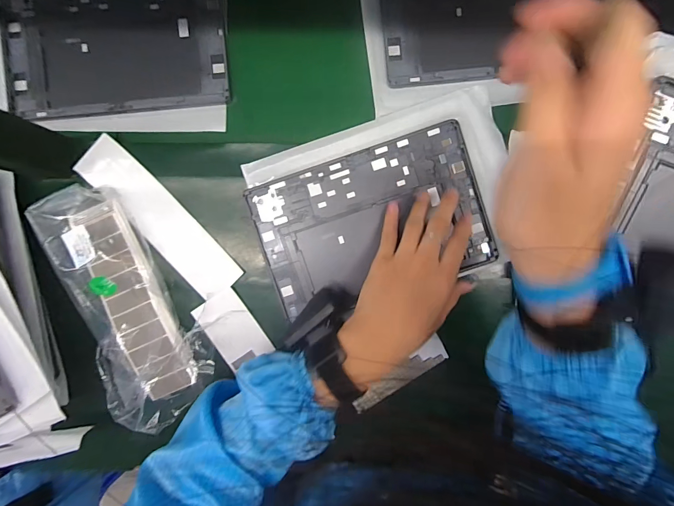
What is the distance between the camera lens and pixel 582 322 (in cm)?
21.1

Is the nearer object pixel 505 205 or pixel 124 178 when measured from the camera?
pixel 505 205

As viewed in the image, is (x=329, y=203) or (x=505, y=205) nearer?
(x=505, y=205)

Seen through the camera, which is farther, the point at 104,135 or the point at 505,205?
the point at 104,135

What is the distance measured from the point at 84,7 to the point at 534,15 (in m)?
0.486

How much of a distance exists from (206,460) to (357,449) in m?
0.171

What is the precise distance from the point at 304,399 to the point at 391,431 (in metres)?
0.157

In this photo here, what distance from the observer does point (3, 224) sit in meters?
0.363

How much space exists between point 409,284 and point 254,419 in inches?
7.14

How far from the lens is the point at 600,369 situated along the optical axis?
22.1cm

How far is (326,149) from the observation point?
0.388 m

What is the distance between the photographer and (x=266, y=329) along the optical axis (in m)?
0.399

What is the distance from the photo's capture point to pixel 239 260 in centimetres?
39.7

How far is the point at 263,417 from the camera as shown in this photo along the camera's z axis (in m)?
0.287

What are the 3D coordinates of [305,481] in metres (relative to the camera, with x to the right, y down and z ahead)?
(-0.032, 0.234, 0.351)

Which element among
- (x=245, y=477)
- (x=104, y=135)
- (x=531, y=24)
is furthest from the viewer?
(x=104, y=135)

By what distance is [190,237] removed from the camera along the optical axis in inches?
16.06

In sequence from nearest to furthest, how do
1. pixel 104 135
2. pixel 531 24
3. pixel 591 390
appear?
pixel 531 24
pixel 591 390
pixel 104 135

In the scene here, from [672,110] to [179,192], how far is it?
1.607 feet

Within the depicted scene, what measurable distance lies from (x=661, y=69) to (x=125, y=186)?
0.534 metres

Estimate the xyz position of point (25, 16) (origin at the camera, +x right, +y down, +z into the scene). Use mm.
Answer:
(-368, -280, 405)

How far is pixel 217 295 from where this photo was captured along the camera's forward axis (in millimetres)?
397

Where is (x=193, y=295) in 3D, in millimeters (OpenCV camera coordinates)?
(-167, 50, 399)
